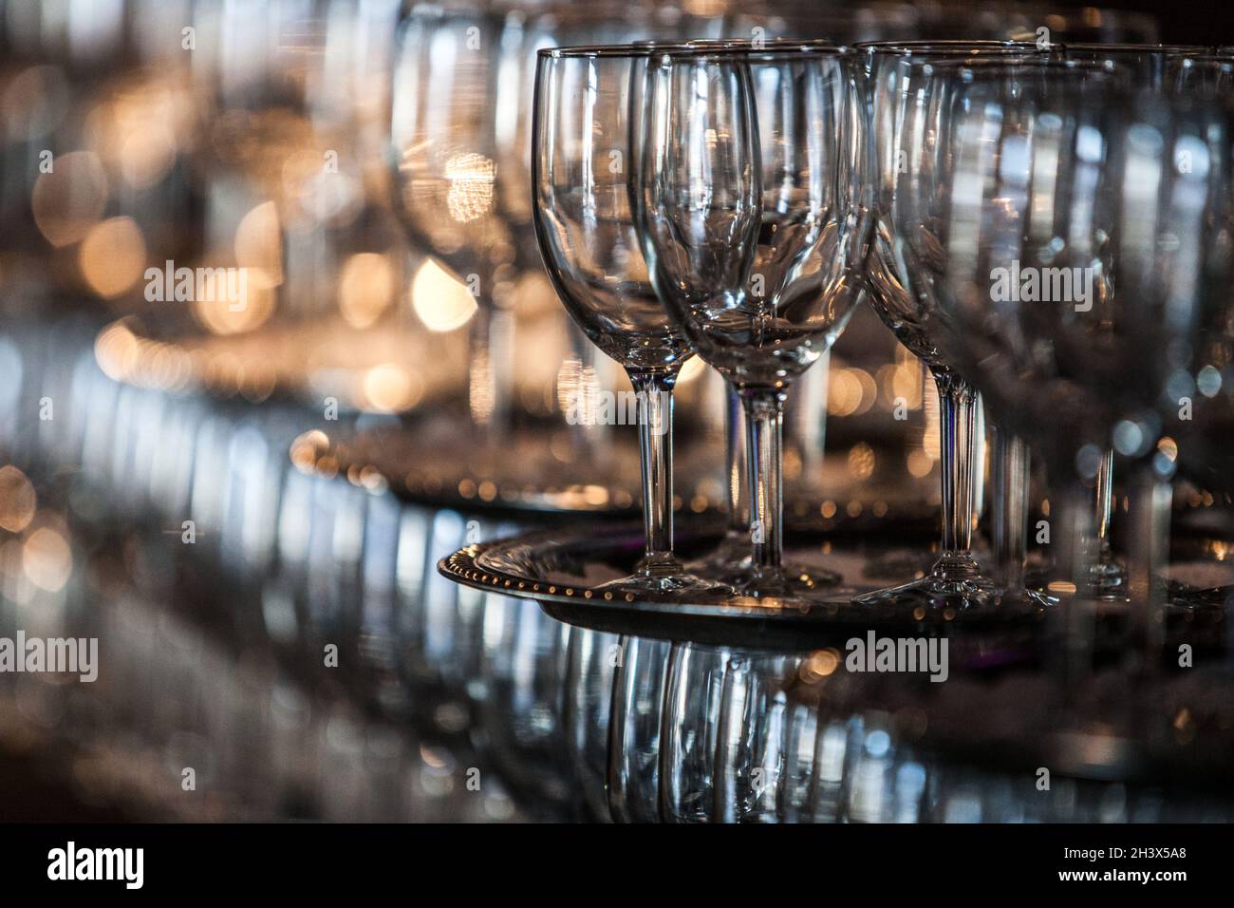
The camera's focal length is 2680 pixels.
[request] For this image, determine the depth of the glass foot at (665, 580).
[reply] 85.4 cm or so.
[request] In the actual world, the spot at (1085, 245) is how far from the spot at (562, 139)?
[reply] ~25.2 cm
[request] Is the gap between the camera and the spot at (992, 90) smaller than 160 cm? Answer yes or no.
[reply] Yes.
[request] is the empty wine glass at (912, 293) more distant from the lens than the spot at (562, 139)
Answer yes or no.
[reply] No.
